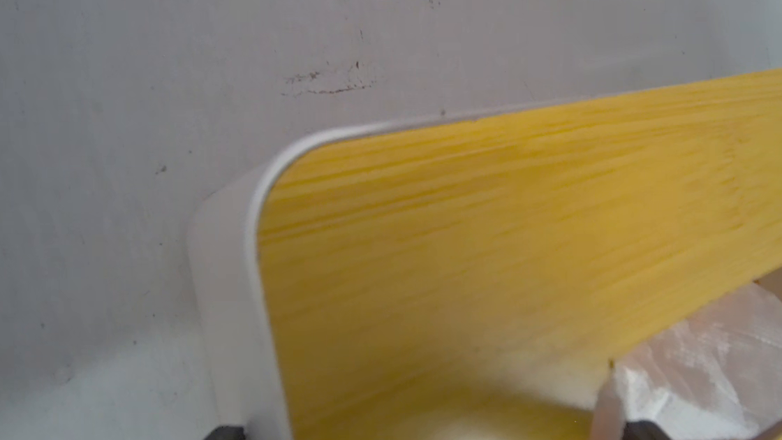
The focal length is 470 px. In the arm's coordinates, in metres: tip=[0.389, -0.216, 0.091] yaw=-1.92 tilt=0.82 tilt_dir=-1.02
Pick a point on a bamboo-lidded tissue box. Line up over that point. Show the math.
Bamboo-lidded tissue box: pixel (434, 274)
Going straight down, the gripper lands at: (414, 437)
Offset right in the picture ≈ -0.012 m (measured in the arm's xy plane; from this camera angle, the point appears right of the landing spot)
Offset up in the picture ≈ 0.032 m
Picture right, in the arm's axes = (cos(yaw), sin(yaw)) = (cos(-1.92), sin(-1.92)) = (-0.342, -0.940)
Picture up, in the arm's axes = (-sin(yaw), cos(yaw)) = (0.940, -0.342)
Move = offset right × picture right + offset up × picture up = -0.012 × (-0.342, -0.940) + 0.032 × (0.940, -0.342) = (0.034, 0.000) m
New position = tip + move = (0.389, -0.216) + (0.034, 0.000) = (0.423, -0.216) m
Distance to move = √(0.034² + 0.000²) = 0.034 m
Lined up before the move (within 0.02 m)? 0.034 ≥ 0.02, so no
